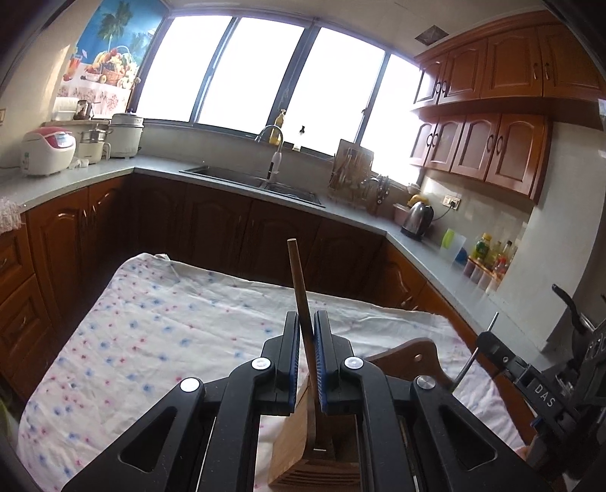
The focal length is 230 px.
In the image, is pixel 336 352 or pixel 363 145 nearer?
pixel 336 352

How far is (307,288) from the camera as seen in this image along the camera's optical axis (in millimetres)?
1321

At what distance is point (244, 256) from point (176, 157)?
3.407 feet

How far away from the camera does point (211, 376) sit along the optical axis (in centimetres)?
24.8

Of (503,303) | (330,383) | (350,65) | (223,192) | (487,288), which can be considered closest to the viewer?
(330,383)

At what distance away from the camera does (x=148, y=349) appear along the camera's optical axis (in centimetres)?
23.8

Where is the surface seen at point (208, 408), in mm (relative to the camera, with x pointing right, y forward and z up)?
(-32, 60, -49)

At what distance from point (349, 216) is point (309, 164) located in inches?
24.69

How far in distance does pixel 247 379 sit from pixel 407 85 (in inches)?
87.87

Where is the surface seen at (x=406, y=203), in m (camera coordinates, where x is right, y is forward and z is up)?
(0.800, 1.715, 0.448)

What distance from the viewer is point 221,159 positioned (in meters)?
1.507

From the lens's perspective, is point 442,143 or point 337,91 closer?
point 442,143

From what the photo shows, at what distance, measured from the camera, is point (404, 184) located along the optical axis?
1790 millimetres

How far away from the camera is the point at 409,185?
171.3 cm

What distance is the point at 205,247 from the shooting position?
1.155 m

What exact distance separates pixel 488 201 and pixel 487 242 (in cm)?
30.0

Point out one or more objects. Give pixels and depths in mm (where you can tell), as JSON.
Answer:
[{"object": "dark wooden board", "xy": [413, 352], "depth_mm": 144}, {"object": "floral white cloth", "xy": [159, 325], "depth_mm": 282}, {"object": "sink", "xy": [258, 181]}, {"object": "wooden-handled utensil", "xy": [297, 276]}, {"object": "wooden utensil holder", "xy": [303, 443]}]

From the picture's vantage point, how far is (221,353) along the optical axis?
0.286m
